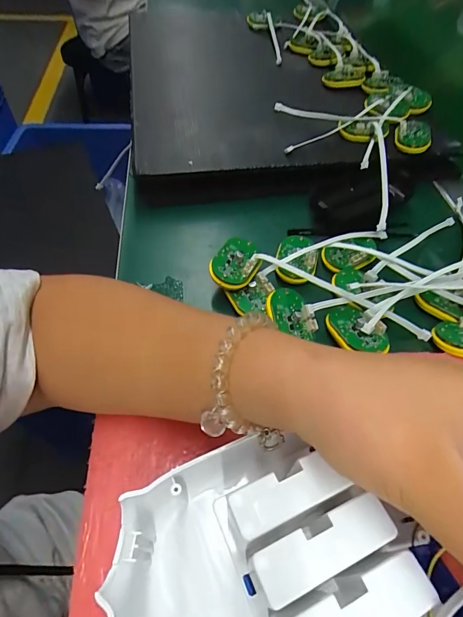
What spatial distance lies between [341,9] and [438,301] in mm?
1748

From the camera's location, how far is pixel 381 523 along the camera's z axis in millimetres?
149

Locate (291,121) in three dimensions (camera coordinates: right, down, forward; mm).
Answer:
(66, -203, 403)

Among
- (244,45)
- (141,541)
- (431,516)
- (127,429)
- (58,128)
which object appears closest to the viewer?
(431,516)

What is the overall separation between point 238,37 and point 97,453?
667 millimetres

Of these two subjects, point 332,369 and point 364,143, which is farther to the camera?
point 364,143

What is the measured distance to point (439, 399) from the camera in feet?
0.420

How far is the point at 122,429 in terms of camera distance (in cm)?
23.1

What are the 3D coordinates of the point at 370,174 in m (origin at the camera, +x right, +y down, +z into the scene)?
(0.144, -0.138, 0.380)

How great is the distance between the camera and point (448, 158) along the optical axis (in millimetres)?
394

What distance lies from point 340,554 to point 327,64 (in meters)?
0.549

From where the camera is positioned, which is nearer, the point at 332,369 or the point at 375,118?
the point at 332,369

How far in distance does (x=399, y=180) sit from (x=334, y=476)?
33.0cm

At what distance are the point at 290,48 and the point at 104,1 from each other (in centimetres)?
82.7

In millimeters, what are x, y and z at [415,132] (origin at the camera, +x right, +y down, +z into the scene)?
(193, -185, 385)

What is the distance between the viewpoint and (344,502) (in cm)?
15.4

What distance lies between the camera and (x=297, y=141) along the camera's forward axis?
38.1cm

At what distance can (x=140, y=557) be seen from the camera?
6.89 inches

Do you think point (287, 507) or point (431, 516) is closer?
point (431, 516)

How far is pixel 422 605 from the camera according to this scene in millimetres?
134

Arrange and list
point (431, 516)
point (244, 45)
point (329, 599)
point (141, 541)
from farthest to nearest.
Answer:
point (244, 45) > point (141, 541) > point (329, 599) > point (431, 516)

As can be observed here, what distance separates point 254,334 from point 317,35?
0.511 metres

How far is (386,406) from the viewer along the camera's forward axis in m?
0.131
